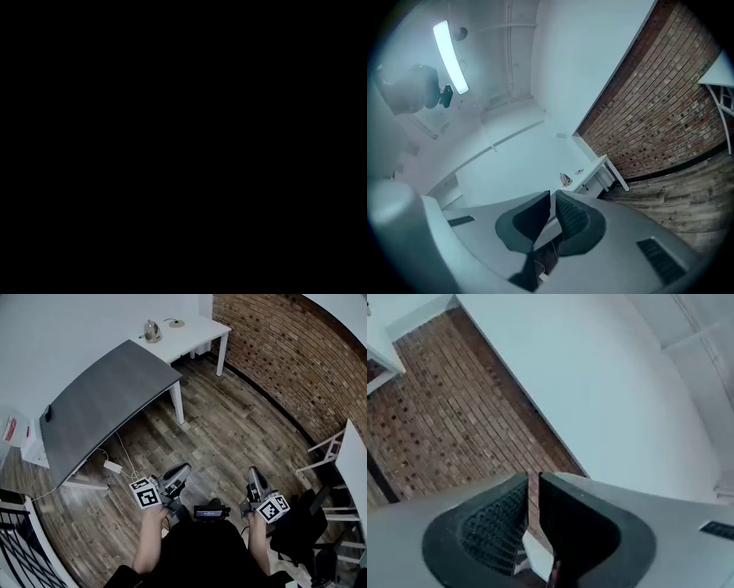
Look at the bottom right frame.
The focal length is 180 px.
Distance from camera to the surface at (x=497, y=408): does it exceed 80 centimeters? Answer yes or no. Yes.
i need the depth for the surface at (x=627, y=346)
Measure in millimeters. About 1508 millimeters.
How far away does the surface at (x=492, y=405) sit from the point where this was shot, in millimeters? The camera is 1299 millimeters from the surface at (x=492, y=405).
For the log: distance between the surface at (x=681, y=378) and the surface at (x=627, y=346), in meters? They're about 0.812 meters apart.
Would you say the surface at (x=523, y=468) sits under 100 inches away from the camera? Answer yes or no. Yes.
